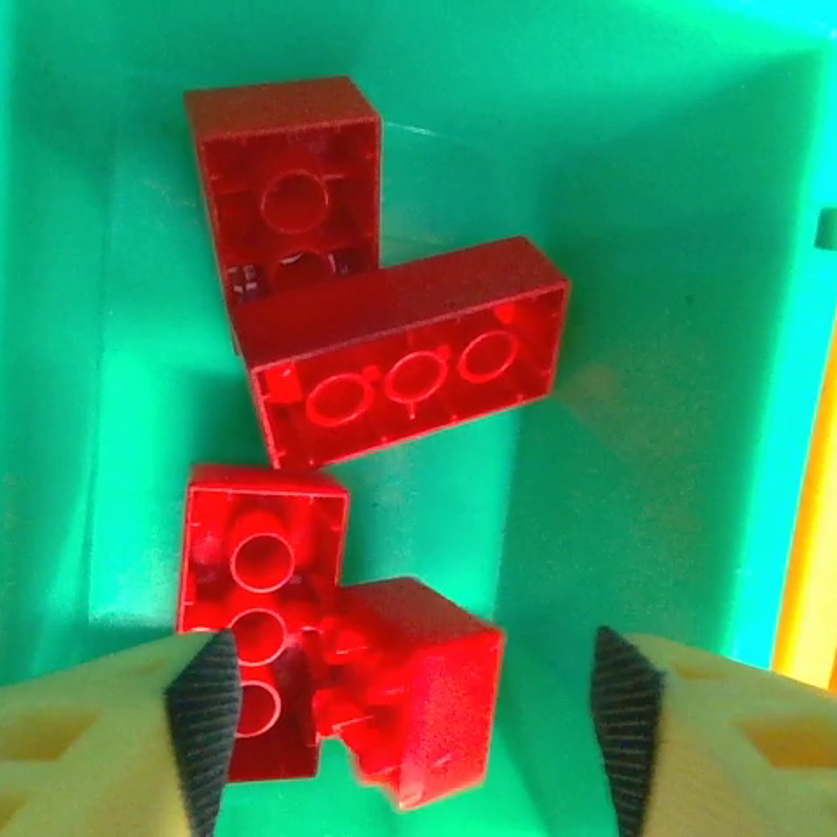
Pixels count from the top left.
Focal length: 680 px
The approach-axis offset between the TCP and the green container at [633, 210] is 3 inches.
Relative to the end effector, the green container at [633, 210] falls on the right.
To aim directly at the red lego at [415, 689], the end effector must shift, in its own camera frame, down.
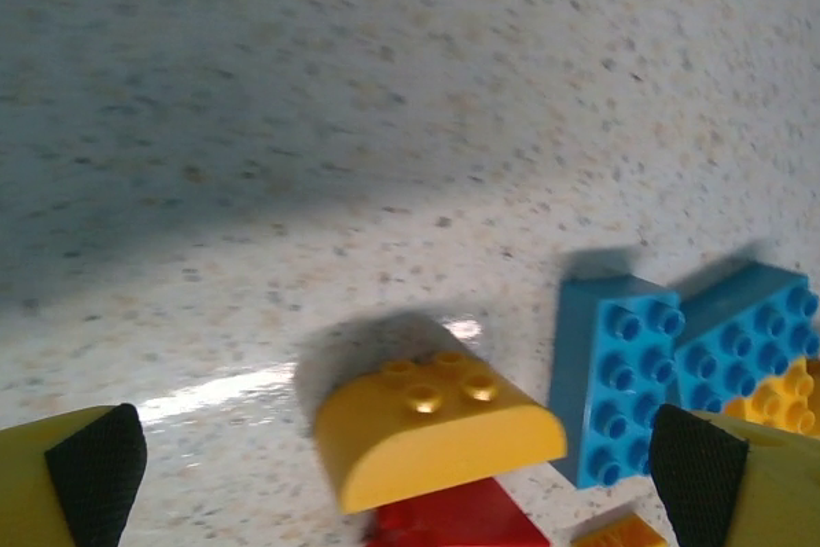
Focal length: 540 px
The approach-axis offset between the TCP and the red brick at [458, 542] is 1 inch.
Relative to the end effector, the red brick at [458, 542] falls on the right.
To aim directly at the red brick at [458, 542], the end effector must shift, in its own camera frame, down.
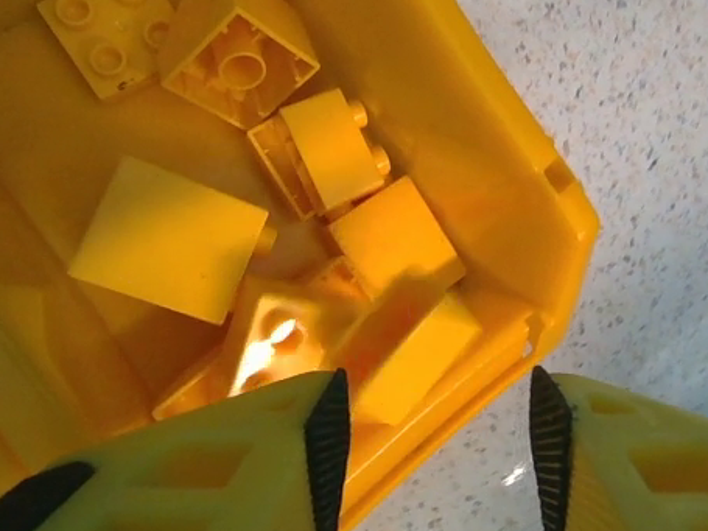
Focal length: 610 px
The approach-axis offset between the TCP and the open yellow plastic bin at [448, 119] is 3 inches.
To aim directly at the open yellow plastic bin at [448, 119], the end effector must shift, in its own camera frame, up.
